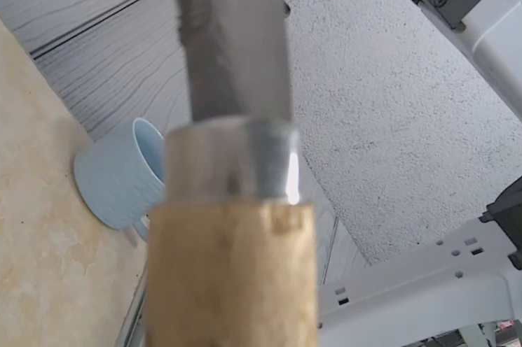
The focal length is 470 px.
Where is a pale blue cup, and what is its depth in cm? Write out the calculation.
Position in the image: (120, 166)
Edge pixels: (100, 220), (144, 119)
Span in pixels = sqrt((144 - 100)^2 + (220 - 119)^2) = 110 px
Physical span: about 11.7 cm
Depth = focal length * physical span / span in pixels = 470 * 11.7 / 110 = 50.0 cm
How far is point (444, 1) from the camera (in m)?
0.24
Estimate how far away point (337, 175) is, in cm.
66.5
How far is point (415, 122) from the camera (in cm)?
61.9
